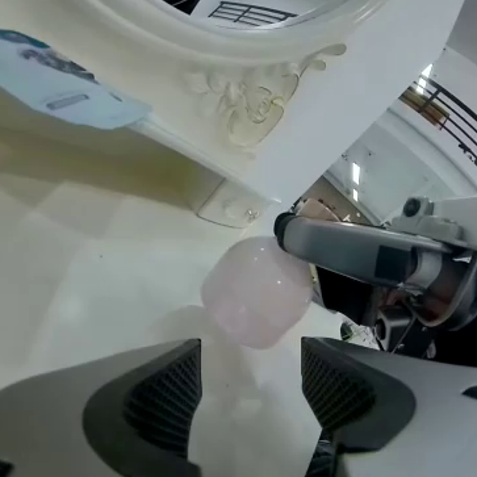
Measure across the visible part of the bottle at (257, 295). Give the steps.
Actual size ≈ 6.4 cm
Edge pixels: (217, 263), (294, 325)
Apparent size = √((294 - 217)² + (325 - 263)²) = 99 px
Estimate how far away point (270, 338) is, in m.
0.119
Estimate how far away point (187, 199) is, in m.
0.294
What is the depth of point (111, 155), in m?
0.215
